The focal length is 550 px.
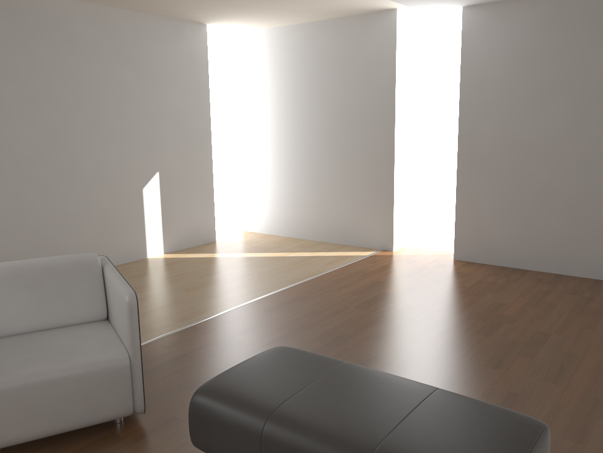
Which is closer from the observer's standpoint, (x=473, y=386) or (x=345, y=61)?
(x=473, y=386)

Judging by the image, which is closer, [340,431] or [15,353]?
[340,431]

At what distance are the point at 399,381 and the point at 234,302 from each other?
2.35 metres

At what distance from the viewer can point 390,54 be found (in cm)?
580

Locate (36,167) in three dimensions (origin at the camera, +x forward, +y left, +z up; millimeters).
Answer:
(4904, 2396, 536)

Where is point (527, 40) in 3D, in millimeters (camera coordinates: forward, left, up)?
(4980, -2061, 1689)

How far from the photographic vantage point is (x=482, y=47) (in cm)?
523

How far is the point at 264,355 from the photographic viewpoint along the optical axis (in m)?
2.57

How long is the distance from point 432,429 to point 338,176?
4.69m

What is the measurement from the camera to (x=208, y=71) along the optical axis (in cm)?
645

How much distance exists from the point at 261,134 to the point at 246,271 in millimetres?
2329

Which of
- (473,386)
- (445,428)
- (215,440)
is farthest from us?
(473,386)

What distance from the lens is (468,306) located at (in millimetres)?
4252

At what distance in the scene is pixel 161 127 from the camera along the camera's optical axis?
598 centimetres

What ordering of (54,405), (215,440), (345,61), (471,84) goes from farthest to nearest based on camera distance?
1. (345,61)
2. (471,84)
3. (54,405)
4. (215,440)

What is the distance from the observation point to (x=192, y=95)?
6293mm

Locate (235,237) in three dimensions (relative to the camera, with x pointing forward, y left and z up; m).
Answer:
(7.06, 0.86, -0.14)

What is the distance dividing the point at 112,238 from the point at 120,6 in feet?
7.59

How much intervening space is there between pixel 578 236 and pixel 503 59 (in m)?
1.77

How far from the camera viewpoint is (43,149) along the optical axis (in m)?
4.94

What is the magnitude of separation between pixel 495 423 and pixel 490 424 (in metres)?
0.02

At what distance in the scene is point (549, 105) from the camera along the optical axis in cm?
495

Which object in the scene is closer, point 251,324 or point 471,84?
point 251,324
